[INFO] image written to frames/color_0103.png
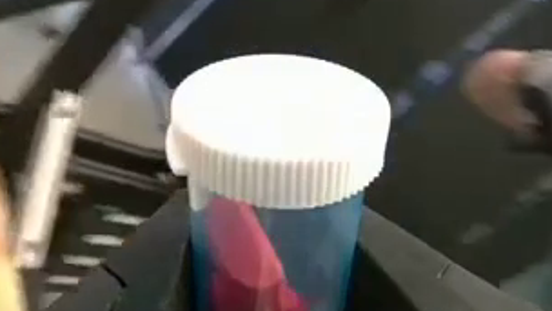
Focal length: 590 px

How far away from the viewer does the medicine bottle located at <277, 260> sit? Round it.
3 inches
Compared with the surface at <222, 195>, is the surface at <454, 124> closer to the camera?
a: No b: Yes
a
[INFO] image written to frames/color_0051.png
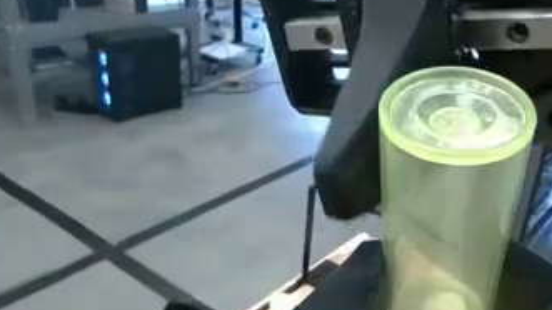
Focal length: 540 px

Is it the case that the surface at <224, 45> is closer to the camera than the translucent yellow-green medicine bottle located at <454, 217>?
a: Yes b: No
b
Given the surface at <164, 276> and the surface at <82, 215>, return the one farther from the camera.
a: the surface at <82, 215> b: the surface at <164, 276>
a
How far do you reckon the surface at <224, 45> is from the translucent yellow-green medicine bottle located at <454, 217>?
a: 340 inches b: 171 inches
b
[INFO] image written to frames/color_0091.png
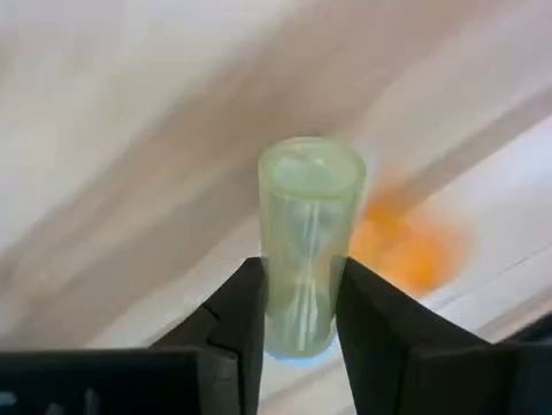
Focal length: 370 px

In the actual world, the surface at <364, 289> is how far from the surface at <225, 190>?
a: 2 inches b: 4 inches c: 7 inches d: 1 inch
b
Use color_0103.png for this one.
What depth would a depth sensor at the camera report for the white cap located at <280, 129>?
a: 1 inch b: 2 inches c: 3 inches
c
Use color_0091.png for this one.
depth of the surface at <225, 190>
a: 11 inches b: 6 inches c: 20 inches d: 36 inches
b
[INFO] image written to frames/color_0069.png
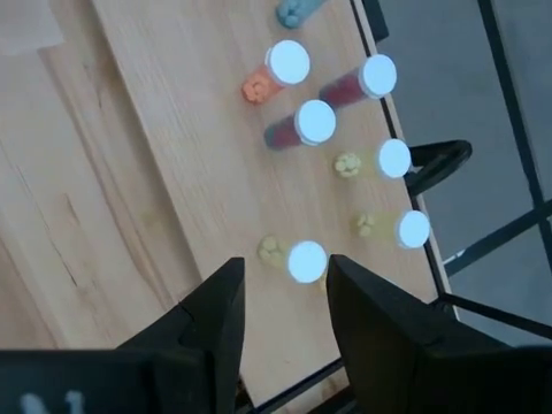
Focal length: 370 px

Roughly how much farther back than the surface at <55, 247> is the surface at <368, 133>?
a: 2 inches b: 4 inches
a
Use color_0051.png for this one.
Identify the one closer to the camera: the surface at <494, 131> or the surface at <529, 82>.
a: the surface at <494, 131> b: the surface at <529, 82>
a
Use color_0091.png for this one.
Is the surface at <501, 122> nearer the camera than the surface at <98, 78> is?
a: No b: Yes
a
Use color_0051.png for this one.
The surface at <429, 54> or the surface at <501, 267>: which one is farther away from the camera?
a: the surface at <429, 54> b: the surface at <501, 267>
a
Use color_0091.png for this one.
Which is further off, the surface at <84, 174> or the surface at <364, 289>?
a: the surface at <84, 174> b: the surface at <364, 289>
a
